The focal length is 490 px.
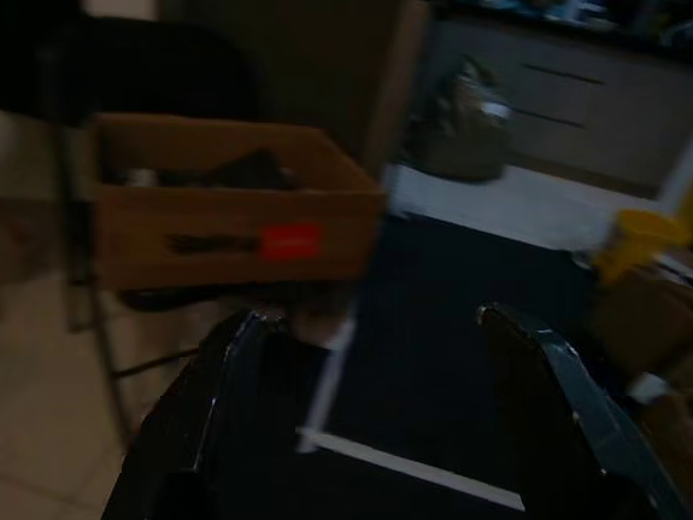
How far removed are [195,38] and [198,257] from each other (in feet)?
1.619

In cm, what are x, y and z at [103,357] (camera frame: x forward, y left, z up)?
(89.1, 44.4, -17.8)

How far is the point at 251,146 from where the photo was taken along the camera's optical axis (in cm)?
99.0

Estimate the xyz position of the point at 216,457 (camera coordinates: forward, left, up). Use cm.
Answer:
(7.3, 1.9, -2.9)

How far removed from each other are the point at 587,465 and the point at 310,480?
99.4cm

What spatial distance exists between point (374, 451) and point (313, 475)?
0.145 meters

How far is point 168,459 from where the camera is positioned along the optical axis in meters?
0.068

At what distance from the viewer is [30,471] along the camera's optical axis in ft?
2.942

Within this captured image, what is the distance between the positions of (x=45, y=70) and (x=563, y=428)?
98.8 cm

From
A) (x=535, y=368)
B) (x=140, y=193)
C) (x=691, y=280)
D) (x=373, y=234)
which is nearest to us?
(x=535, y=368)

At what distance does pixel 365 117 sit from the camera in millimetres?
1093

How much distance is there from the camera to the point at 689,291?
1.283m

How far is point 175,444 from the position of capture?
71mm

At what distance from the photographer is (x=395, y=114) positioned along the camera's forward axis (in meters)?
1.074

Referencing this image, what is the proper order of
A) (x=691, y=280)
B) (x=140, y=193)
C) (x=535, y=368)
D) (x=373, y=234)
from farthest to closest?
(x=691, y=280) → (x=373, y=234) → (x=140, y=193) → (x=535, y=368)

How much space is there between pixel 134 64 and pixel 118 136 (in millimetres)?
143

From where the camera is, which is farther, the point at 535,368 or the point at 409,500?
the point at 409,500

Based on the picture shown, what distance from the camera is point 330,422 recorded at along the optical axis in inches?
43.15

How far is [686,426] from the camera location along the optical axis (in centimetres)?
86.6

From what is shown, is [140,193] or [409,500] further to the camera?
[409,500]

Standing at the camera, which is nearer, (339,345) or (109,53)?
(109,53)

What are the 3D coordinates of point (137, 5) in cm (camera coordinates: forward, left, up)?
(95.7, 41.0, 50.1)

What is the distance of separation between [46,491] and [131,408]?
212 millimetres
